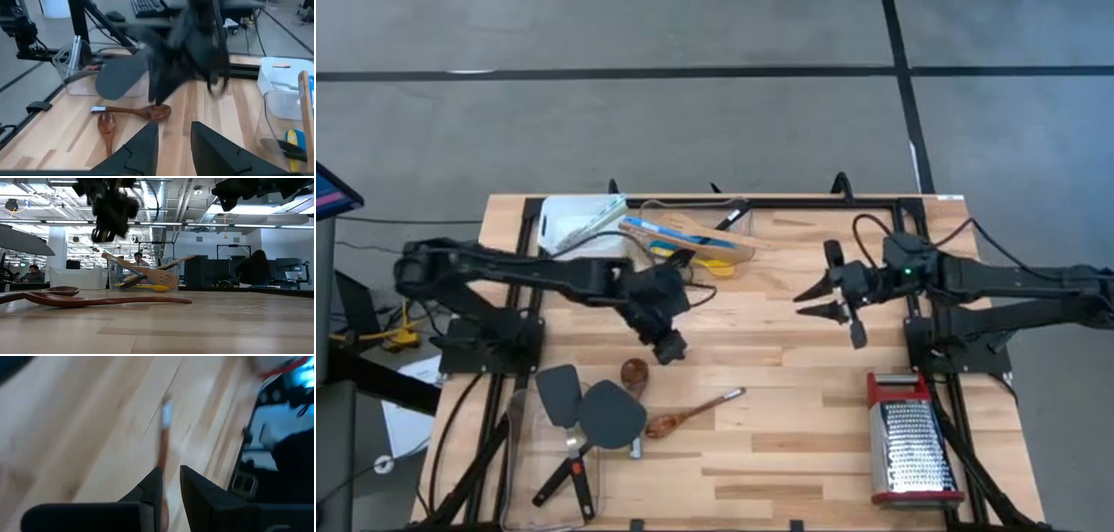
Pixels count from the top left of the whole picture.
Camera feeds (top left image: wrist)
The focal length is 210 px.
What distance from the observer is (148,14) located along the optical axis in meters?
1.065

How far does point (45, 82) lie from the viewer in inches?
92.28

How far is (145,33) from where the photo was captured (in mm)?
285

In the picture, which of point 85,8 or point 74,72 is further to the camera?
point 85,8

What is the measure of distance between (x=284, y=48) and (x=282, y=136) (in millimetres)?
3375

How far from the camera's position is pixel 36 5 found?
4.865 m

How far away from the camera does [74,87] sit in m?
0.581

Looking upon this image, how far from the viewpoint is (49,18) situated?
4.088m

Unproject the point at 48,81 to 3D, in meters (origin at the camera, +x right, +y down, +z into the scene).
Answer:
(-1.241, -0.071, 2.345)

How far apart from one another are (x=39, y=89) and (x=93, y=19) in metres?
1.819

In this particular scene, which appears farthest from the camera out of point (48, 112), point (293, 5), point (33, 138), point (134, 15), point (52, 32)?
point (293, 5)

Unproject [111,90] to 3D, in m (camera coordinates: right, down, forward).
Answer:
(-0.106, 0.006, 0.477)

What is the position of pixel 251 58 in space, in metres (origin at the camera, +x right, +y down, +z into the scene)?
(0.357, -0.110, 0.791)

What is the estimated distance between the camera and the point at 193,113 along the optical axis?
526 mm

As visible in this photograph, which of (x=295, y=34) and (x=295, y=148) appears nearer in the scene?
(x=295, y=148)

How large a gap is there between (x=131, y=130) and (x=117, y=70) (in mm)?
149

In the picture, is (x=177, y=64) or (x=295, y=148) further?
(x=295, y=148)

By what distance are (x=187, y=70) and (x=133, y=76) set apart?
18.6 centimetres

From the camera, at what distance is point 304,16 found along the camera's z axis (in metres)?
4.525

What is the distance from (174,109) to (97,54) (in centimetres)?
39.3

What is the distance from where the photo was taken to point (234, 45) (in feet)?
10.730

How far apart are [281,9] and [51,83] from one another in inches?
217.42

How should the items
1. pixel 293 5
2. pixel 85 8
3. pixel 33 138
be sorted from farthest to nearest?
pixel 293 5 > pixel 85 8 > pixel 33 138
